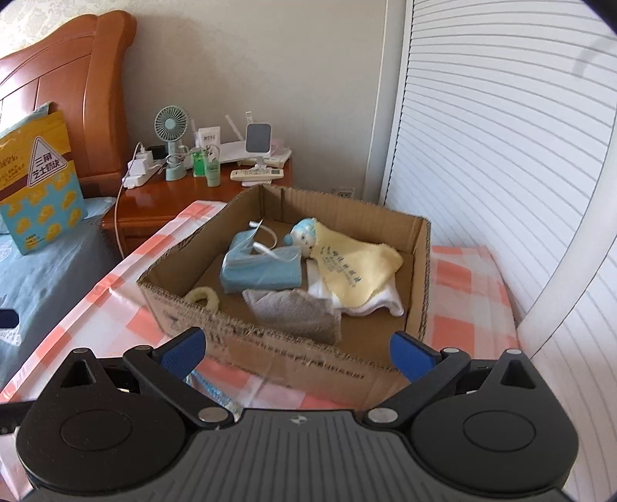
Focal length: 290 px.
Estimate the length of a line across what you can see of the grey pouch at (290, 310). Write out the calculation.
Physical span: about 9.2 cm
Edge pixels: (243, 296), (340, 325)
Apparent span = sqrt((340 - 243)^2 + (325 - 296)^2) = 101 px
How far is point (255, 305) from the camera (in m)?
0.253
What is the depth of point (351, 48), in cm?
68.8
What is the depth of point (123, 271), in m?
0.354
